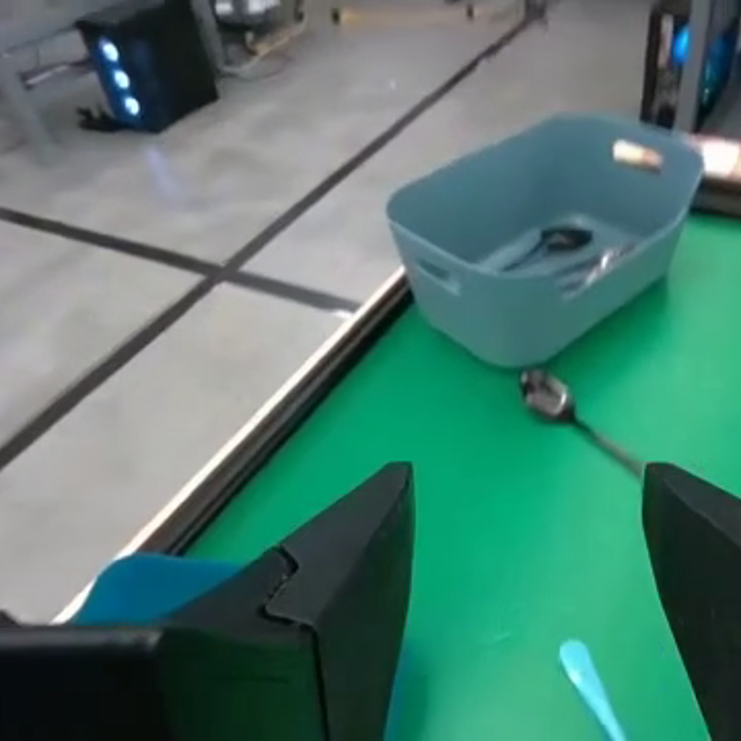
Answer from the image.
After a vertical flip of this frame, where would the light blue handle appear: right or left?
right
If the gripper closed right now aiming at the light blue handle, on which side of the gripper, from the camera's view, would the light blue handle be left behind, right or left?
right
